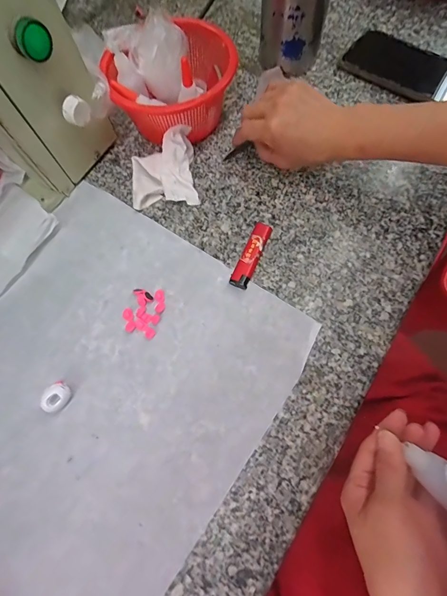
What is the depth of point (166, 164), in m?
0.341
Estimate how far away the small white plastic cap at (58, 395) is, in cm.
28.5
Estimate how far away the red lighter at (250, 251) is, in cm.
33.2
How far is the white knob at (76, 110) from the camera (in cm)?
31.8
